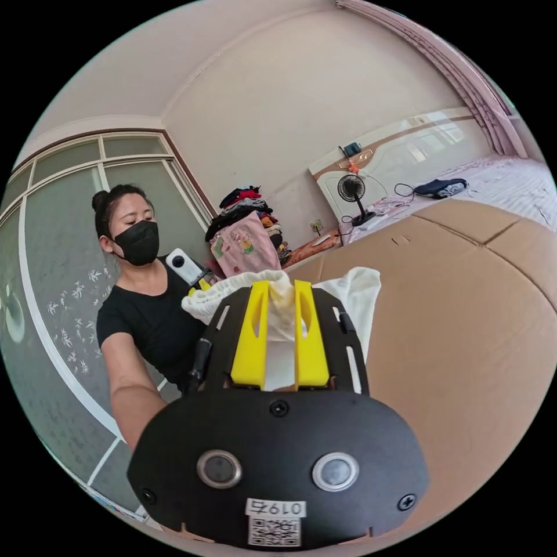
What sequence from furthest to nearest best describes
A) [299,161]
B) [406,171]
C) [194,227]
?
[194,227], [299,161], [406,171]

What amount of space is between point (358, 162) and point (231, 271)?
2.30 m

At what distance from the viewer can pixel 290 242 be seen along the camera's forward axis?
2468 millimetres

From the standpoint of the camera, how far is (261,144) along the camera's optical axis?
195.6 cm

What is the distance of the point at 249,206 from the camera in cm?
198.7

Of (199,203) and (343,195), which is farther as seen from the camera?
(199,203)

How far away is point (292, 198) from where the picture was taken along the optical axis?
2186 mm

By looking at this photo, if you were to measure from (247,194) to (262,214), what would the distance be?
37.5 centimetres

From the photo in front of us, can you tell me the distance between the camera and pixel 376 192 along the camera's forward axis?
160.3 centimetres

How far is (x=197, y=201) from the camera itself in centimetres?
283.5

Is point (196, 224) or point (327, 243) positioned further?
point (196, 224)

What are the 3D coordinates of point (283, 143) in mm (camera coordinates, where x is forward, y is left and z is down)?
(1851, -43, -2049)

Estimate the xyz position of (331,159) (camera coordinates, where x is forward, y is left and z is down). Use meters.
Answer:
(1.661, -0.654, -1.586)

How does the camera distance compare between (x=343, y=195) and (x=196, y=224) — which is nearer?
(x=343, y=195)

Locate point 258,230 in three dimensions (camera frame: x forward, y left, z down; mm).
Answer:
(1913, 269, -647)

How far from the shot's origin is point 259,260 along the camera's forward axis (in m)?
2.03

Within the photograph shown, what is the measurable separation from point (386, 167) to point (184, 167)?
3.78 metres

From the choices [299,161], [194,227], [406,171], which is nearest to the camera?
[406,171]

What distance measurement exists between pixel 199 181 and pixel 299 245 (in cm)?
250.0

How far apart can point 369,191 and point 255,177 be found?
67.41 inches

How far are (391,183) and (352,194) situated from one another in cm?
72.5

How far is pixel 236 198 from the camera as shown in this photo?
6.400ft

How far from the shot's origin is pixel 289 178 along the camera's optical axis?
81.73 inches
